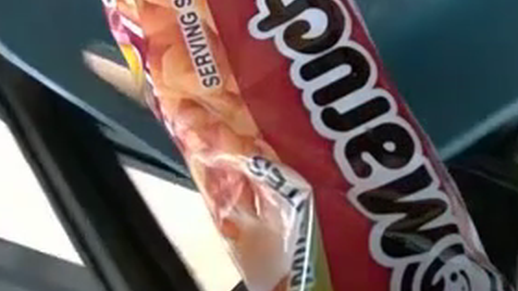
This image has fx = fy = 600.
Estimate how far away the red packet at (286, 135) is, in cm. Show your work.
True size ~ 2.9 cm
Opposite edges: (197, 182), (389, 82)
Size in pixels = sqrt((389 - 197)**2 + (182 - 82)**2) = 216 px
Depth = focal length * true size / size in pixels = 600 * 2.9 / 216 = 8.1 cm
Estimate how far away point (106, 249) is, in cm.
18.2
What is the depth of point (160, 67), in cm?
8.4
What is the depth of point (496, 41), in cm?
20.2
